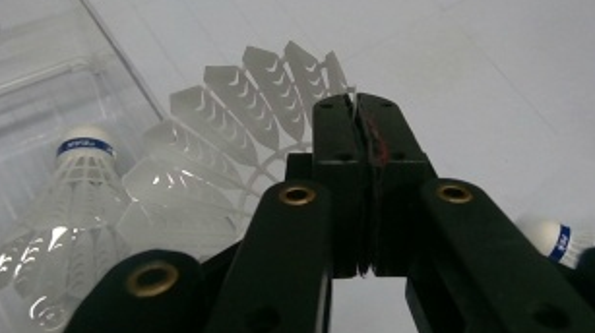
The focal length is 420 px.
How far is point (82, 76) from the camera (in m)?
0.243
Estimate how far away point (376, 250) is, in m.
0.090
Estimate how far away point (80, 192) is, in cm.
19.4
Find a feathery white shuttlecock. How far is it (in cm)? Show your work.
Location: (62, 248)
Edge pixels: (29, 308), (113, 162)
Apparent size = sqrt((113 - 29)^2 + (308 - 162)^2) = 168 px
Physical size: about 7.5 cm
Depth = focal length * physical size / apparent size = 420 * 7.5 / 168 = 18.8 cm
